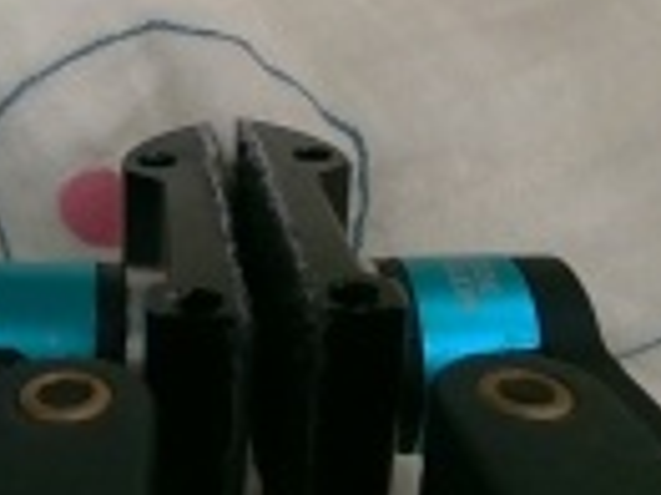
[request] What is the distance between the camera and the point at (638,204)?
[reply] Approx. 120 mm
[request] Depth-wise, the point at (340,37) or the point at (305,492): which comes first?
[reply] The point at (305,492)
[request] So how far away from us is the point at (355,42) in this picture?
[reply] Approx. 122 mm
